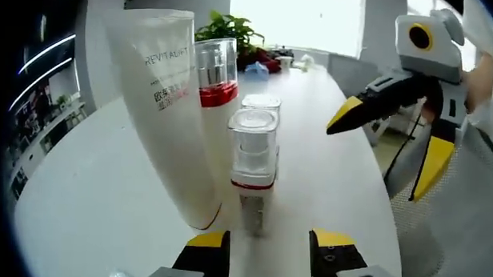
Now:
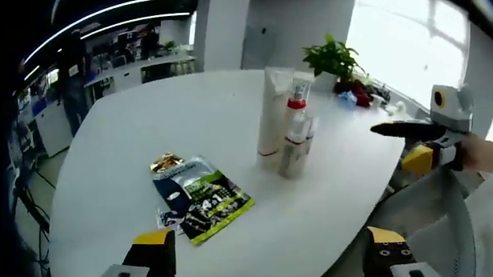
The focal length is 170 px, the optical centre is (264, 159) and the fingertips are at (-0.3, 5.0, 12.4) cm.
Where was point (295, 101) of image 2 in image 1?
[214, 88]
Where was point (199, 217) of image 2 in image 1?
out of view
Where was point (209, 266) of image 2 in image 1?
out of view
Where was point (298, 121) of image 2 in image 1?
[250, 131]
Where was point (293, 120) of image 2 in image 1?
[234, 133]
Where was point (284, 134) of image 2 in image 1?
[227, 174]
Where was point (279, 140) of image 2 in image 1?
[220, 189]
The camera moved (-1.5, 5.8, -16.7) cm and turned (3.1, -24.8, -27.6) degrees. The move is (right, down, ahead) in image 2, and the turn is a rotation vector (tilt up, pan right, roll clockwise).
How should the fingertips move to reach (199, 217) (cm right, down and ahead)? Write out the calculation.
Same point in image 1: out of view, so can't triangulate
Estimated depth ≈ 22.6 cm
Right of the camera ≈ -9.6 cm
Down from the camera ≈ 8.4 cm
Offset = (right, down, depth) - fingertips = (-9.6, 8.4, 22.6) - (-0.3, 5.0, 12.4) = (-9.3, 3.4, 10.2) cm
Between the fingers? no
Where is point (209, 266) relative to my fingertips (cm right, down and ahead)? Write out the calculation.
Same point in image 1: out of view, so can't triangulate
Estimated depth ≈ 17.4 cm
Right of the camera ≈ -7.0 cm
Down from the camera ≈ 13.5 cm
Offset = (right, down, depth) - fingertips = (-7.0, 13.5, 17.4) - (-0.3, 5.0, 12.4) = (-6.7, 8.5, 5.0) cm
Between the fingers? no
